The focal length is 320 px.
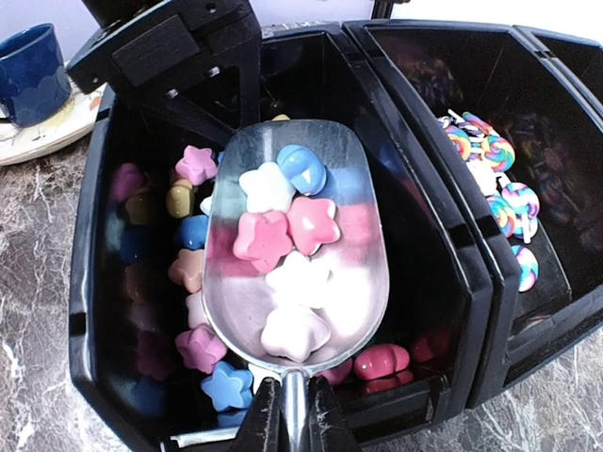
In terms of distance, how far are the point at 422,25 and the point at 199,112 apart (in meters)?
0.130

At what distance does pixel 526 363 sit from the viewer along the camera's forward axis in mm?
100

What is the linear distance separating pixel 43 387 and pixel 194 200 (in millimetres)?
149

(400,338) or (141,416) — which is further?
(400,338)

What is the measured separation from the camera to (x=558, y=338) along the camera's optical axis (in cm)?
10.1

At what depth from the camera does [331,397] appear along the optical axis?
0.246ft

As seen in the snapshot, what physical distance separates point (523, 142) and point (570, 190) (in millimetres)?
46

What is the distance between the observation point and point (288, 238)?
120 mm

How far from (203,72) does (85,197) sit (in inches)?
2.51

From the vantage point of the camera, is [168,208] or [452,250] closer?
[452,250]

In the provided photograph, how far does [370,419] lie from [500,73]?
21.1 cm

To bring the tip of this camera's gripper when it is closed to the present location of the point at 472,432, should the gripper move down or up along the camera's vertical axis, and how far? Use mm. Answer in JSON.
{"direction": "down", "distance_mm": 71}

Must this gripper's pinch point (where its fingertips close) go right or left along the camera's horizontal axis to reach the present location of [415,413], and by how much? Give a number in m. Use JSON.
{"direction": "right", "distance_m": 0.043}

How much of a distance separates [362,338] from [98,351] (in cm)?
7.6

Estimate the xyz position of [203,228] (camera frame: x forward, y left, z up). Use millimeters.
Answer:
(159, 45, -1)

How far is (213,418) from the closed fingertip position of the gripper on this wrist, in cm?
4.2

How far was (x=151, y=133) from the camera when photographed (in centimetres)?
15.7

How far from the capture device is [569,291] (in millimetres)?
147

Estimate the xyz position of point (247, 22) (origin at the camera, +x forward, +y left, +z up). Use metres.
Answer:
(0.092, 0.015, 0.068)

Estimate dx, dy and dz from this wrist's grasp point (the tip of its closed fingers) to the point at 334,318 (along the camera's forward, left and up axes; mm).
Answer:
(9, -13, 22)

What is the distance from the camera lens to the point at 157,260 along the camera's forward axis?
13.7 cm

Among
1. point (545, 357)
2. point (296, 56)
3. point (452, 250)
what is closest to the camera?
point (452, 250)

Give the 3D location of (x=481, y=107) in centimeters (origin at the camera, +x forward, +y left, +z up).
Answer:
(19.3, -13.6, 8.5)

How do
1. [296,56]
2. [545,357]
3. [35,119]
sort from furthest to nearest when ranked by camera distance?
1. [35,119]
2. [296,56]
3. [545,357]

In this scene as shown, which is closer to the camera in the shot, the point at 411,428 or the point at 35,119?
the point at 411,428

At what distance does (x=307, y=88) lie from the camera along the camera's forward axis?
0.163 m

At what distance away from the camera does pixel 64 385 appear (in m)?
0.139
